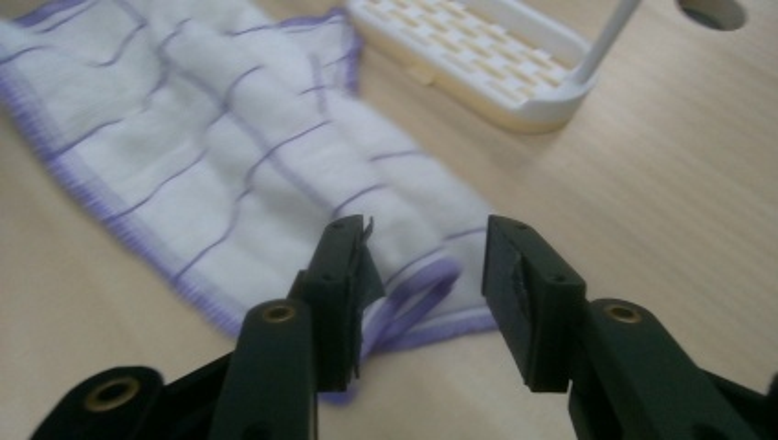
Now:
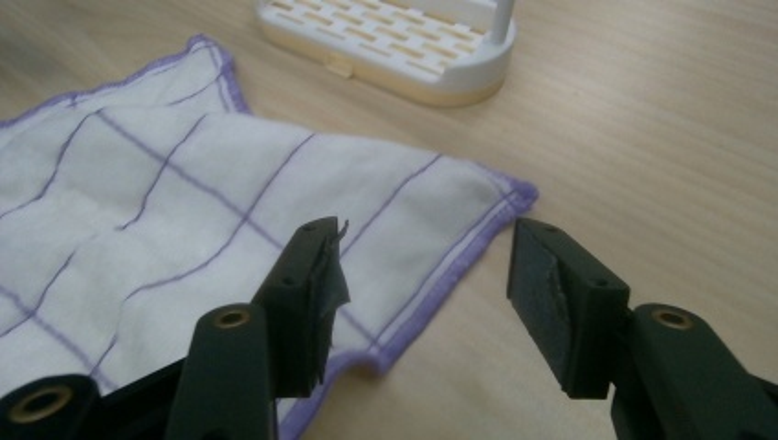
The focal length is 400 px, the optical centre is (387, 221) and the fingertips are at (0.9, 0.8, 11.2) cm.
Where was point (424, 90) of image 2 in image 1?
[501, 113]
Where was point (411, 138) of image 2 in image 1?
[481, 157]
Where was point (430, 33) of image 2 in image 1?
[512, 55]
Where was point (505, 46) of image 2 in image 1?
[586, 88]
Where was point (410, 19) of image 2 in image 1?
[493, 35]
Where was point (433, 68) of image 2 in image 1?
[513, 93]
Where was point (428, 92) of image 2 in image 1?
[504, 116]
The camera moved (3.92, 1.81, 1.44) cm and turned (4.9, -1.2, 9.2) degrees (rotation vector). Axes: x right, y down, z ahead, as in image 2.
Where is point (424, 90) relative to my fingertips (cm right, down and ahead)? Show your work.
Match in image 1: (501, 113)
Lens distortion: small
Corrected for the turn = (501, 113) rotated by (-4.9, 1.2, -9.2) degrees = (492, 131)
Disparity in x = 492 − 424 = 68 px
Pixels from centre = 492 − 387 = 105 px
Depth = (focal length × move right − pixels from centre × move ahead) ÷ disparity = (400 × 3.92 − 105 × 1.44) ÷ 68 = (1568 − 151.2) ÷ 68 = 1416.8 ÷ 68 = 20.8 cm
Right of the camera = (x − centre x) × depth ÷ focal length = (424 − 387) × 20.8 ÷ 400 = 1.9 cm
Down from the camera = (y − centre y) × depth ÷ focal length = (90 − 221) × 20.8 ÷ 400 = -6.8 cm
From the fingertips = (right, down, depth) − fingertips = (1.9, -6.8, 20.8) − (0.9, 0.8, 11.2) = (1.0, -7.6, 9.6) cm
Between the fingers? no
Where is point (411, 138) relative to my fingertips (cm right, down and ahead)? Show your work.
Match in image 1: (481, 157)
Lens distortion: small
Corrected for the turn = (481, 157) rotated by (-4.9, 1.2, -9.2) degrees = (480, 177)
Disparity in x = 480 − 411 = 69 px
Pixels from centre = 480 − 387 = 93 px
Depth = (focal length × move right − pixels from centre × move ahead) ÷ disparity = (400 × 3.92 − 93 × 1.44) ÷ 69 = (1568 − 133.92) ÷ 69 = 1434.08 ÷ 69 = 20.8 cm
Right of the camera = (x − centre x) × depth ÷ focal length = (411 − 387) × 20.8 ÷ 400 = 1.2 cm
Down from the camera = (y − centre y) × depth ÷ focal length = (138 − 221) × 20.8 ÷ 400 = -4.3 cm
From the fingertips = (right, down, depth) − fingertips = (1.2, -4.3, 20.8) − (0.9, 0.8, 11.2) = (0.3, -5.1, 9.6) cm
Between the fingers? no
